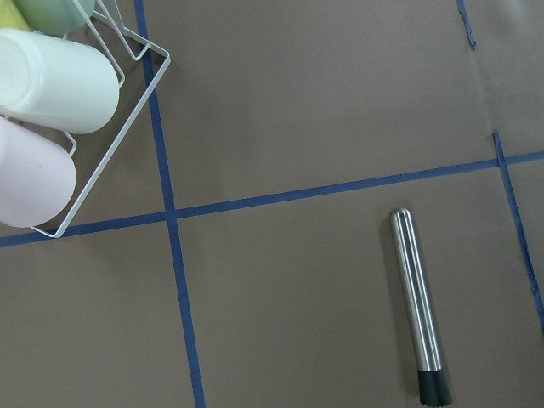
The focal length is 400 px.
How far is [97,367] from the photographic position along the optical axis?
0.387 metres

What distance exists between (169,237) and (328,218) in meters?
0.175

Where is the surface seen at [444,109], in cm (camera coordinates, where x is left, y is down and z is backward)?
(-21.3, -12.0, -48.7)

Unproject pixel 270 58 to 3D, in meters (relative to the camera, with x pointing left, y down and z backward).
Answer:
(0.002, -0.173, -0.462)

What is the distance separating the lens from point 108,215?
40.9 centimetres

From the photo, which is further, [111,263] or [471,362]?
[471,362]

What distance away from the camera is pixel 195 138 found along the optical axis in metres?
0.436

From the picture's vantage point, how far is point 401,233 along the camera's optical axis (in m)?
0.441

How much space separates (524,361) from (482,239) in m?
0.148

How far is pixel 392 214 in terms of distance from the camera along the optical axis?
45.1cm

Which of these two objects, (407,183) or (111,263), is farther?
(407,183)

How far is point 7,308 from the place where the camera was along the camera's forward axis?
0.382m

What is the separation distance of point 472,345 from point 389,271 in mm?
127

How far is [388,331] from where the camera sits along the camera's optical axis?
0.436m

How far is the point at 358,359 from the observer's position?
42.7 cm

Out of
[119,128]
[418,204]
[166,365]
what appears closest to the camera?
[166,365]

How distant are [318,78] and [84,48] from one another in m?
0.258

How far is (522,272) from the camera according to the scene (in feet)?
1.546

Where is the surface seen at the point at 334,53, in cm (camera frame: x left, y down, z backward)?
(-7.5, -18.5, -47.6)

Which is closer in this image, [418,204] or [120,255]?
[120,255]

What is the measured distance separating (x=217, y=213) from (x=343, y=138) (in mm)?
171

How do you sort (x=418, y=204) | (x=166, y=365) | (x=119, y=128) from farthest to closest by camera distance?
(x=418, y=204) > (x=119, y=128) > (x=166, y=365)

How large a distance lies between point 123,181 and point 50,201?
119 millimetres
